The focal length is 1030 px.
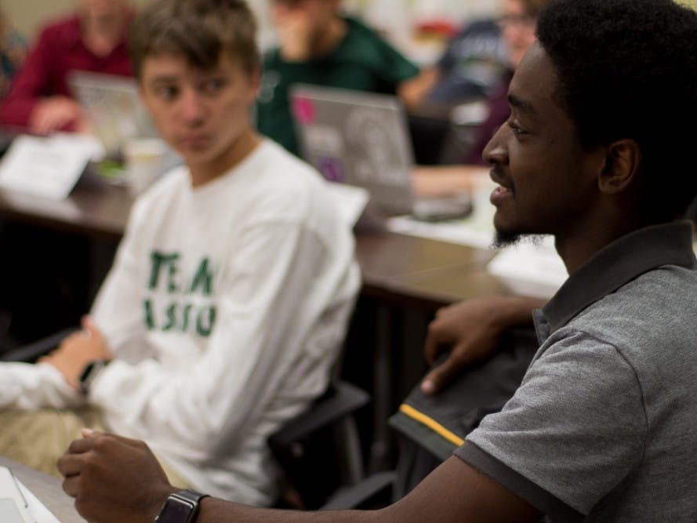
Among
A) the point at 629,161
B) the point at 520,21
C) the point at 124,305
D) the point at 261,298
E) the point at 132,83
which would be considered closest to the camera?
the point at 629,161

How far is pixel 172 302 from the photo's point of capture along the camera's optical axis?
1.76m

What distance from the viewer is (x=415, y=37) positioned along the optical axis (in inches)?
286

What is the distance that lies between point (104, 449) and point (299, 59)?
2.43 metres

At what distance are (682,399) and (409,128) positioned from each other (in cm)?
249

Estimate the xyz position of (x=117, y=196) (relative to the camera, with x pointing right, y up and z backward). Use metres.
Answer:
(-0.64, 0.18, -2.84)

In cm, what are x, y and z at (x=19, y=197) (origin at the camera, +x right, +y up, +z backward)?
(-90, 18, -283)

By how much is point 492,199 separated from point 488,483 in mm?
314

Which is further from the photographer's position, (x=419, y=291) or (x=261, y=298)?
(x=419, y=291)

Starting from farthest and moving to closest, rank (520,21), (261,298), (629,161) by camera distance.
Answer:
(520,21) > (261,298) > (629,161)

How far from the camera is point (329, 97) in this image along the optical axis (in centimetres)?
257

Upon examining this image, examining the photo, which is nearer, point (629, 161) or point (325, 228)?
point (629, 161)

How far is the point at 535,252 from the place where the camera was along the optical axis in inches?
82.5

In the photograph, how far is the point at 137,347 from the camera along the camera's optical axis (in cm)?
188

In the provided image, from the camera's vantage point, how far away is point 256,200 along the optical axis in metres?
1.69

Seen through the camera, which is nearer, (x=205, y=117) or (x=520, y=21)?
(x=205, y=117)

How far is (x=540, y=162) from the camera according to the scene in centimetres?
98

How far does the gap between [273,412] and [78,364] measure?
37 cm

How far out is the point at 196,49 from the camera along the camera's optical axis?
176cm

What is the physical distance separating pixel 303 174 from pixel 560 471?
3.13 ft

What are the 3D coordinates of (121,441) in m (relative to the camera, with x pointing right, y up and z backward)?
(-0.24, -0.19, -1.09)

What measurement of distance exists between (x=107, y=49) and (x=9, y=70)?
745 mm

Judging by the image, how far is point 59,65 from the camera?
4064mm
